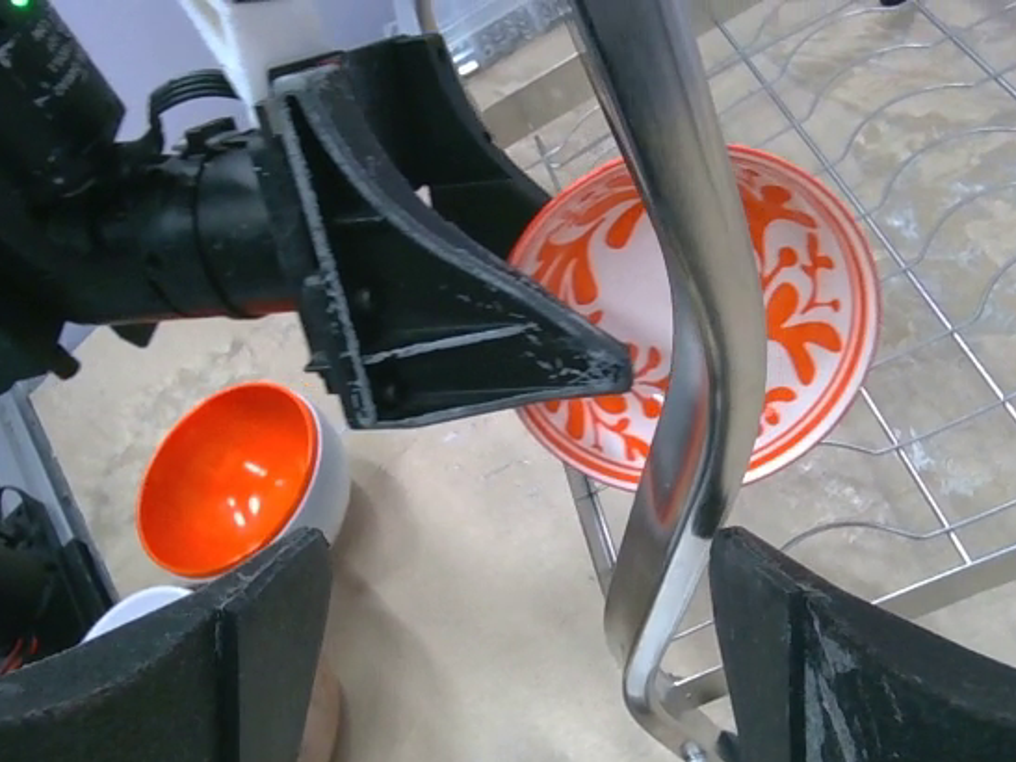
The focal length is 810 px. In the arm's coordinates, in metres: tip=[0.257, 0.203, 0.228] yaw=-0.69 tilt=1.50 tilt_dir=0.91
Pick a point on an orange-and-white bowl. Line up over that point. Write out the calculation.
Orange-and-white bowl: pixel (586, 251)
Where the gripper would land: (616, 636)
Gap right in the picture ≈ 0.001 m
Gap up in the picture ≈ 0.123 m
Picture right, in the arm's axes = (cos(yaw), sin(yaw)) = (cos(-0.69), sin(-0.69)) = (0.771, -0.637)
Picture up, in the arm's axes = (-sin(yaw), cos(yaw)) = (0.637, 0.771)
Move = gap right * picture right + gap up * picture up = 0.001 * (0.771, -0.637) + 0.123 * (0.637, 0.771) = (0.079, 0.094) m
Goal = tip + move = (0.257, 0.203) + (0.079, 0.094) = (0.336, 0.297) m
Distance to move = sqrt(0.079^2 + 0.094^2) = 0.123 m
Lined up to begin with (within 0.02 m)? 0.123 >= 0.02, so no
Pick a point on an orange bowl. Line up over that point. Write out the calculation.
Orange bowl: pixel (231, 472)
Where the gripper would land: (616, 636)
Gap right in the picture ≈ -0.261 m
Gap up in the picture ≈ 0.181 m
Picture right, in the arm's axes = (cos(yaw), sin(yaw)) = (cos(-0.69), sin(-0.69)) = (0.771, -0.637)
Picture up, in the arm's axes = (-sin(yaw), cos(yaw)) = (0.637, 0.771)
Move = gap right * picture right + gap up * picture up = -0.261 * (0.771, -0.637) + 0.181 * (0.637, 0.771) = (-0.086, 0.306) m
Goal = tip + move = (0.257, 0.203) + (-0.086, 0.306) = (0.171, 0.509) m
Distance to move = sqrt((-0.086)^2 + 0.306^2) = 0.318 m
Lined up to begin with (within 0.02 m)? 0.318 >= 0.02, so no
